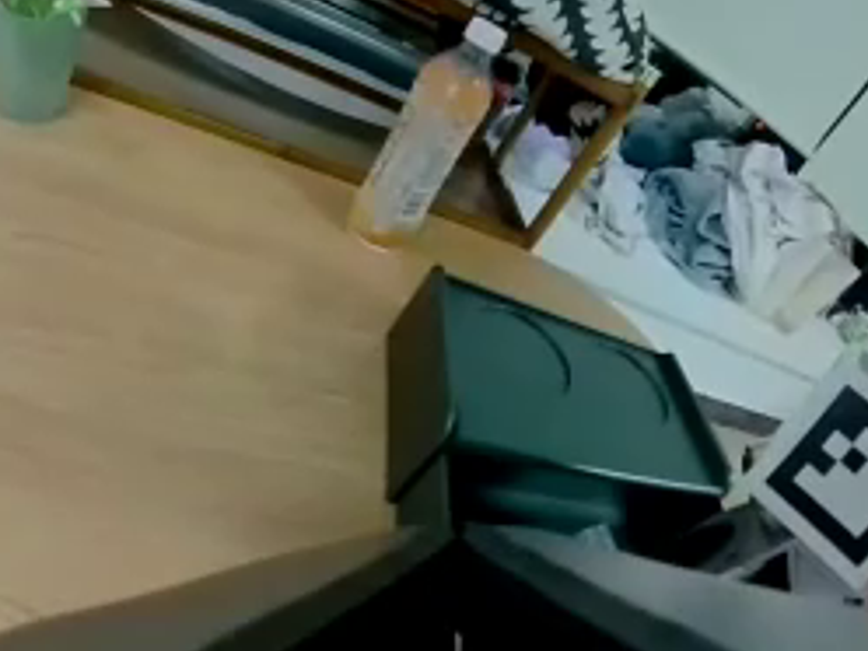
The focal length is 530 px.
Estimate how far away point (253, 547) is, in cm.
24.2
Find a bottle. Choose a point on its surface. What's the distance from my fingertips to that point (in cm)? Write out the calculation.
Where the fingertips would meet: at (499, 514), depth ~ 11.0 cm
Bottle: at (453, 89), depth ~ 41.1 cm
Forward = object depth - fingertip depth = 41.1 - 11.0 = 30.1 cm
Right of the fingertips ~ -1.6 cm
Down from the fingertips ~ -20.1 cm
Straight-line distance = sqrt(forward**2 + right**2 + down**2) = sqrt(30.1**2 + (-1.6)**2 + (-20.1)**2) = 36.2 cm
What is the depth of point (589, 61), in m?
0.50
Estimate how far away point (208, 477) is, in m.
0.26
